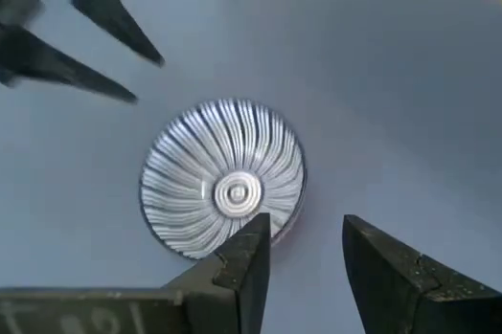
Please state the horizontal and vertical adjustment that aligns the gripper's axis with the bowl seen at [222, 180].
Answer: 5.6 centimetres left, 3.9 centimetres down.
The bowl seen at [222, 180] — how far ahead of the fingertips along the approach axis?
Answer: 14.2 centimetres.
